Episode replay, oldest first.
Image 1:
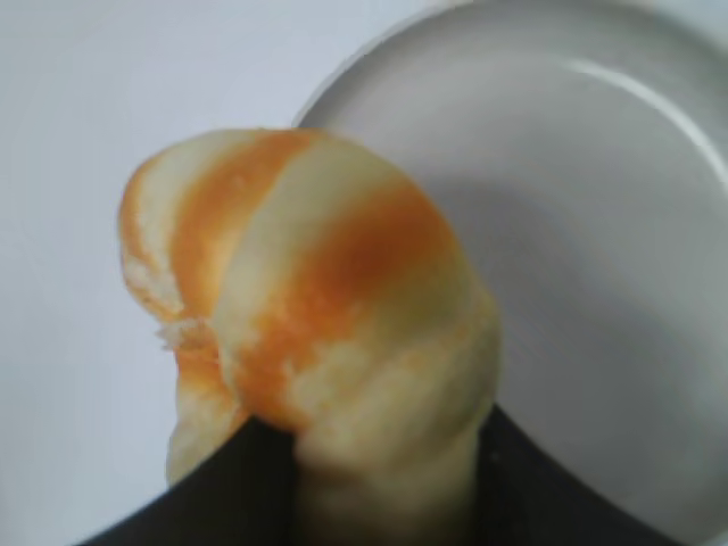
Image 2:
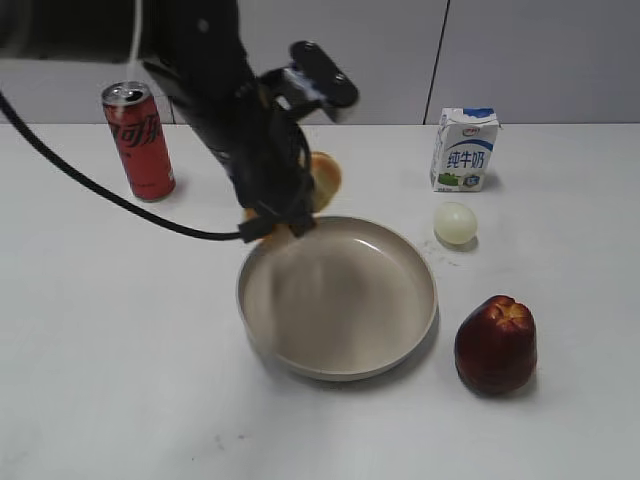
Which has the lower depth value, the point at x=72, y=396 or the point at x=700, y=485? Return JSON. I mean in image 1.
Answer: {"result": "point at x=700, y=485"}
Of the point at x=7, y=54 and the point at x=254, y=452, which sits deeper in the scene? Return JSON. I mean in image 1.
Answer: {"result": "point at x=7, y=54"}
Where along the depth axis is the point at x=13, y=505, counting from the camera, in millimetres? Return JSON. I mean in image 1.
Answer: {"result_mm": 242}
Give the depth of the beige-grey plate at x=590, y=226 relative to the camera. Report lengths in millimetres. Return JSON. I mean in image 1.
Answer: {"result_mm": 212}
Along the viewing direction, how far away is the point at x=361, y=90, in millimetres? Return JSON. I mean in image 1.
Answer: {"result_mm": 228}
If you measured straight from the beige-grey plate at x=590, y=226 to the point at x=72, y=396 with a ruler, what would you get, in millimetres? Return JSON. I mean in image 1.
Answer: {"result_mm": 226}
